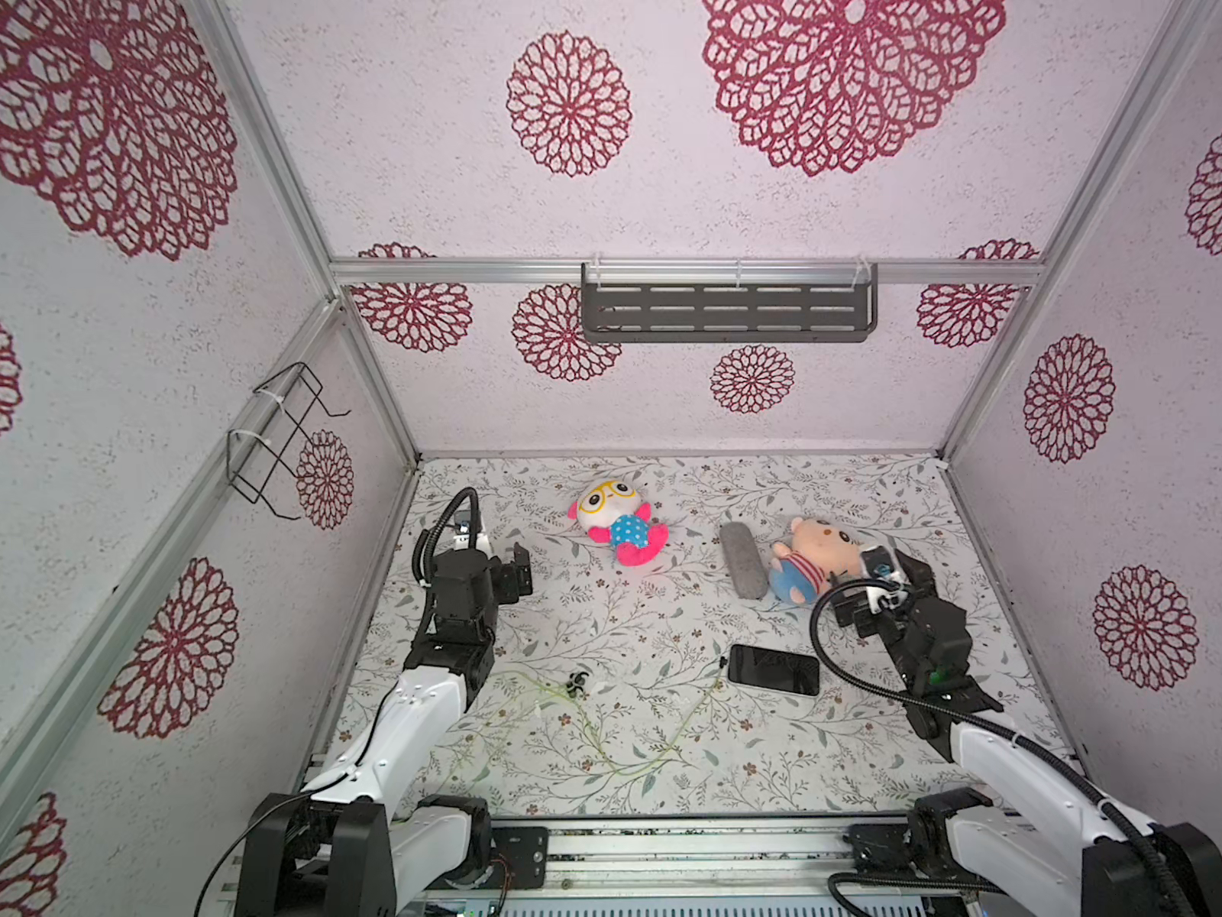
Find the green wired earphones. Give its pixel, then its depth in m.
(575, 686), 0.898 m
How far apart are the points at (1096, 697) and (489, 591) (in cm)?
91.9
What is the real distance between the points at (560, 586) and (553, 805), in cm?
36.0
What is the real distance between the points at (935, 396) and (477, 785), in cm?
110.5
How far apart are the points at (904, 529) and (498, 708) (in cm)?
81.8
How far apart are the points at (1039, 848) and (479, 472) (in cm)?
107.7
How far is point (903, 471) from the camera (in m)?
1.21
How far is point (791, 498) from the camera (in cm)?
116.6
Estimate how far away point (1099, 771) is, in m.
0.87
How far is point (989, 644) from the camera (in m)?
0.96
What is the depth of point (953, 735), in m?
0.60
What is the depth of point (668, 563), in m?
1.06
